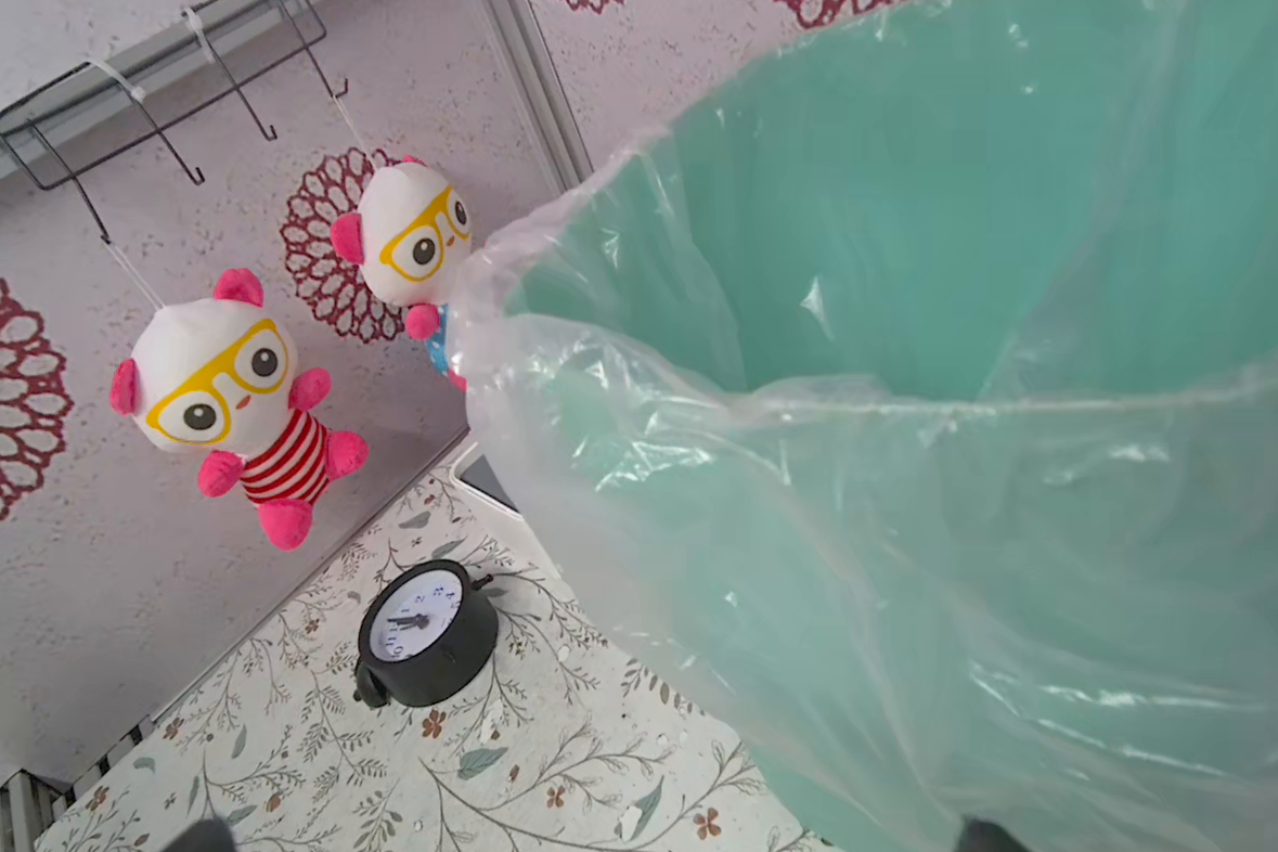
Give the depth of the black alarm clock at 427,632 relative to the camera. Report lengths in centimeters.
47.9
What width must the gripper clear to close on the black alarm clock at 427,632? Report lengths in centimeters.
9.6
